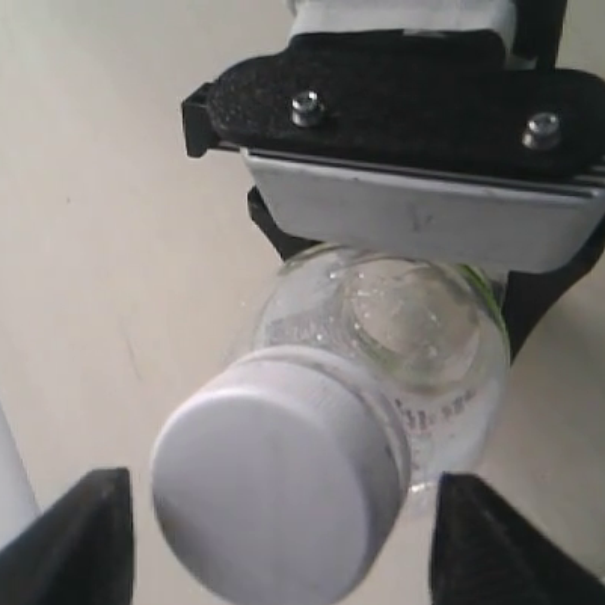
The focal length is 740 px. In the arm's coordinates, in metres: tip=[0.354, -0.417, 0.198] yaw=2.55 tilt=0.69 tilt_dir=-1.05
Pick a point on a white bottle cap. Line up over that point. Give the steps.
White bottle cap: at (279, 471)
Where the gripper would land: (292, 526)
Offset right in the picture ≈ 0.001 m
Offset up in the picture ≈ 0.011 m
Picture right, in the arm's axes = (cos(yaw), sin(yaw)) = (cos(2.55), sin(2.55)) = (-0.830, 0.558)
Picture up, in the arm's axes = (-sin(yaw), cos(yaw)) = (-0.558, -0.830)
Move = offset right · picture right + offset up · picture up = 0.001 · (-0.830, 0.558) + 0.011 · (-0.558, -0.830) = (-0.007, -0.009) m
New position = tip + move = (0.354, -0.417) + (-0.007, -0.009) = (0.347, -0.426) m
Length of the move = √((-0.007)² + (-0.009)²) = 0.011 m
Lined up to begin with (within 0.02 m)? 0.011 < 0.02, so yes
